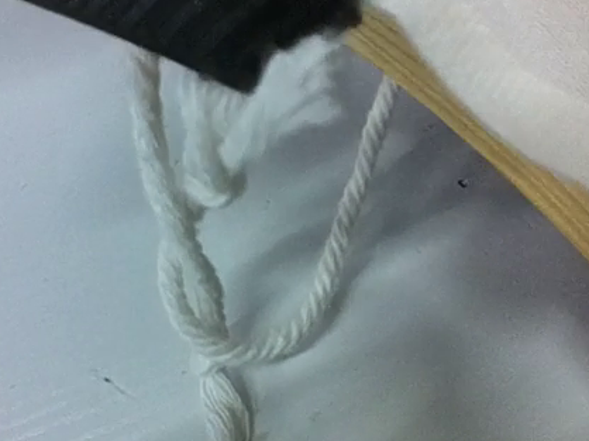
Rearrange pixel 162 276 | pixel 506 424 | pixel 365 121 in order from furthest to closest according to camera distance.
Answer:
pixel 365 121 → pixel 162 276 → pixel 506 424

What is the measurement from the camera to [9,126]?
166mm

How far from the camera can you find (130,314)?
0.395 feet

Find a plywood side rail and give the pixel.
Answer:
[544,199]

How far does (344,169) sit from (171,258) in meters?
0.060

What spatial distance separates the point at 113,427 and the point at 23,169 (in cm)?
9.9

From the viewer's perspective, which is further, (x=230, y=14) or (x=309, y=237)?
(x=309, y=237)

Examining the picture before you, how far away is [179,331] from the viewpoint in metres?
0.117

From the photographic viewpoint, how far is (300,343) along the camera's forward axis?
117 millimetres

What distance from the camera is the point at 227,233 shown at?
0.136m

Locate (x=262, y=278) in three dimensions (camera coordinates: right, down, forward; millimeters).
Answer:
(-8, 15, 127)

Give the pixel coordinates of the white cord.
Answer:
(212, 354)

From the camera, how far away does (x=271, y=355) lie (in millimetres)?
115

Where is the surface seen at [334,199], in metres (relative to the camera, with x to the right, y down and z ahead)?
(0.012, -0.006, 0.143)

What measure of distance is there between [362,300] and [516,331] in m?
0.043

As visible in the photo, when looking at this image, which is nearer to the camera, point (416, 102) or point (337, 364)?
point (337, 364)

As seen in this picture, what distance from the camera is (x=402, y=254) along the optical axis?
0.433ft

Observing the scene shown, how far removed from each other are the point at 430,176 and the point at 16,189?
137 millimetres

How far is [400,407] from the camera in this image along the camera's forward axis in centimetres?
10.7
